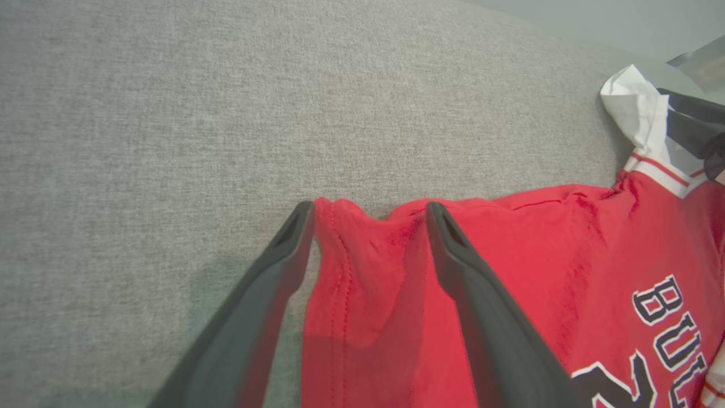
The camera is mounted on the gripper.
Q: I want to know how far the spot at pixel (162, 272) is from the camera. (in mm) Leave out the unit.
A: 102
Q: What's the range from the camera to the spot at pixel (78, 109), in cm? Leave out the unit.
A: 10.6
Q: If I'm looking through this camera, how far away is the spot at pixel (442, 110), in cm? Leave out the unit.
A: 16.5
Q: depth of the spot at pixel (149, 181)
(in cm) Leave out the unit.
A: 10.8
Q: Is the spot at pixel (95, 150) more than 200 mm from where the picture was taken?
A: no
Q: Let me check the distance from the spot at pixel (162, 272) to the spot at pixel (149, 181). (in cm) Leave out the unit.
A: 3.6
